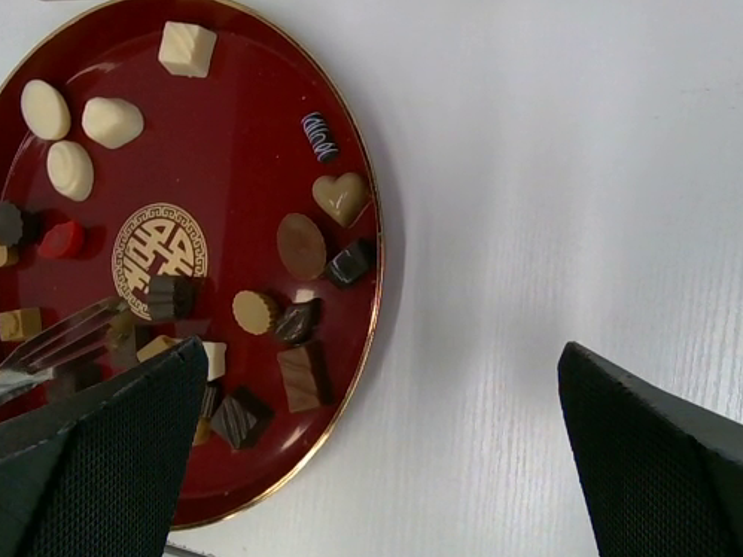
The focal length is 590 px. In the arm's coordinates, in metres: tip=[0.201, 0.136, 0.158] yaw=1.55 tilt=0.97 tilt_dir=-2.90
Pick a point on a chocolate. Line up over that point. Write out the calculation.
Chocolate: pixel (300, 246)
Spot straight below the gripper: (488, 336)
Error right in the image ≈ -0.092 m
Error up in the image ≈ 0.044 m
Image right, in the arm's axes = (cos(yaw), sin(yaw)) = (cos(1.55), sin(1.55)) = (0.021, 1.000)
Image up, in the arm's axes = (-sin(yaw), cos(yaw)) = (-1.000, 0.021)
Move = error right * image right + error up * image up = -0.092 * (0.021, 1.000) + 0.044 * (-1.000, 0.021) = (-0.046, -0.091) m
Goal = tip + move = (0.201, 0.136) + (-0.046, -0.091) = (0.155, 0.045) m
Length of the move = sqrt((-0.046)^2 + (-0.091)^2) = 0.102 m
Lined up before moving (within 0.02 m)? 0.102 >= 0.02, so no
